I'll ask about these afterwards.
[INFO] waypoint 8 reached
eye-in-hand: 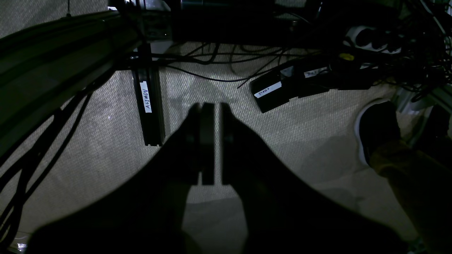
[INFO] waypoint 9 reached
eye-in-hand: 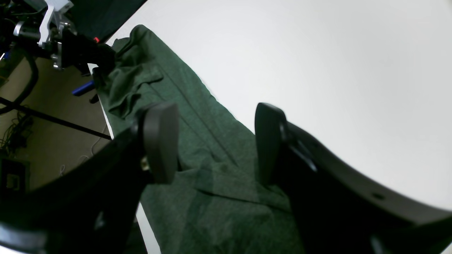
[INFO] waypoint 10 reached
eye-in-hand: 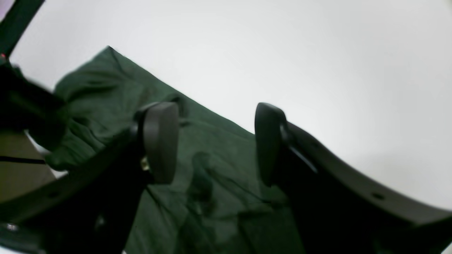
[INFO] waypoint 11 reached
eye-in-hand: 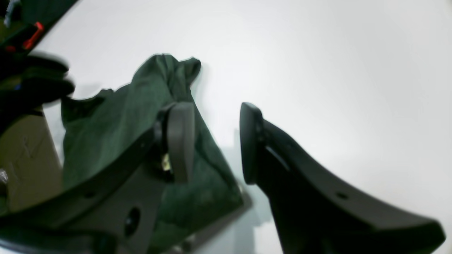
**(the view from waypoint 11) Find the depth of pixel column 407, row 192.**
16.9 cm

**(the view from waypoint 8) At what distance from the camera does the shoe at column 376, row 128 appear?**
63.3 cm

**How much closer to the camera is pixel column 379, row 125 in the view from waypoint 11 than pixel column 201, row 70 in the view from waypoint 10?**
6.9 cm

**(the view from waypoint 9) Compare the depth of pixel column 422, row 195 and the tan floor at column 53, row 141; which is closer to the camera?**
Pixel column 422, row 195

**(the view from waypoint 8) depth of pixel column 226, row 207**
86.5 cm

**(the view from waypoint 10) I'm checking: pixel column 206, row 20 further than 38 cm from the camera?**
No

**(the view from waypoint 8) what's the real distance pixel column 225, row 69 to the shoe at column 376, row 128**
53.2 cm

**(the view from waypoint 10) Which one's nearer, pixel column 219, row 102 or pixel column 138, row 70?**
Pixel column 219, row 102

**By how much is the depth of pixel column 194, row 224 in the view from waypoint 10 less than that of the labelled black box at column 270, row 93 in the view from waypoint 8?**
36.9 cm

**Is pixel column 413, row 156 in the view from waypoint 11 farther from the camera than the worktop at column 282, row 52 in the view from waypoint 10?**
No

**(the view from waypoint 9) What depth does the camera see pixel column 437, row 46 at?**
19.9 cm

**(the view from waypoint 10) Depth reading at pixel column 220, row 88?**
23.7 cm

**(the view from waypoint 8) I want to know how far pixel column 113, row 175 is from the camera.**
75.4 cm

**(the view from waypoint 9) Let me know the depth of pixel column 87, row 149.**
155.5 cm

